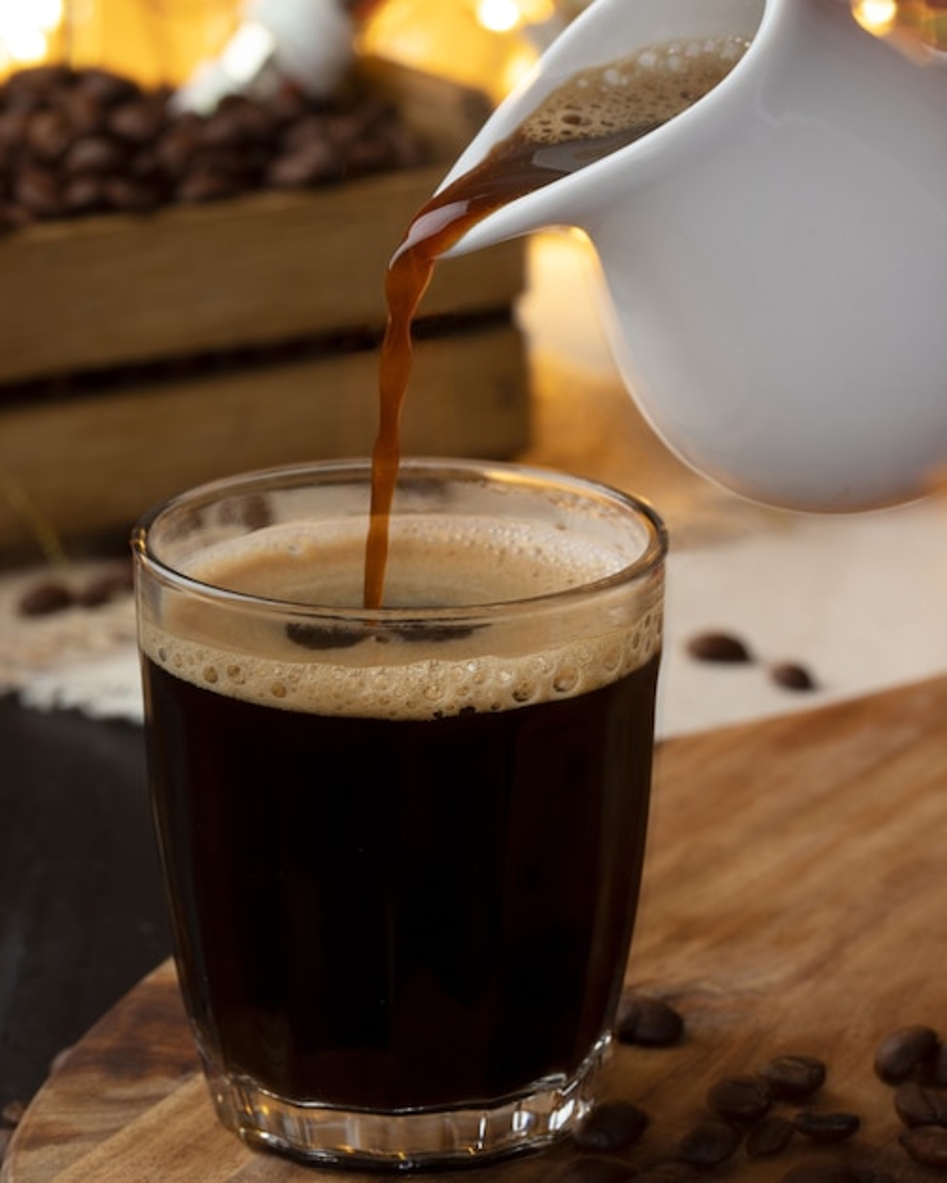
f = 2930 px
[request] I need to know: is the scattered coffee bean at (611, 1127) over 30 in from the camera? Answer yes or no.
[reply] No
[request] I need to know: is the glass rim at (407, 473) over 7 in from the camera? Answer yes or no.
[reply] Yes
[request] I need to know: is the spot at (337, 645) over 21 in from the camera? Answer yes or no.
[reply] No
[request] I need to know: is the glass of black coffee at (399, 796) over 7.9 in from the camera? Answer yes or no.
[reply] Yes
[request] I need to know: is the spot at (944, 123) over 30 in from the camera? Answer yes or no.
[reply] No
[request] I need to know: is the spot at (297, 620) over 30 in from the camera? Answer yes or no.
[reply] No
